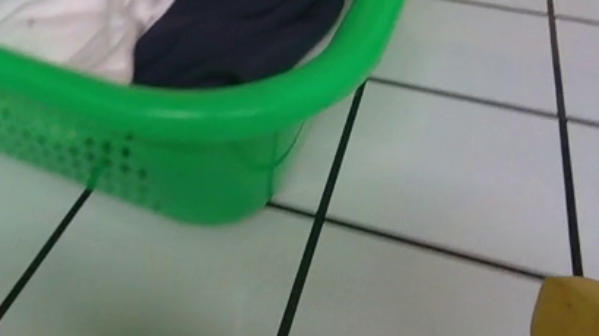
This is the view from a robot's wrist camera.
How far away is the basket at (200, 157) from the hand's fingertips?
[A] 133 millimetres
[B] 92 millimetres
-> B
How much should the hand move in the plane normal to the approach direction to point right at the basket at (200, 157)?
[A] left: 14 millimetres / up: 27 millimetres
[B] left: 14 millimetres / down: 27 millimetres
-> B
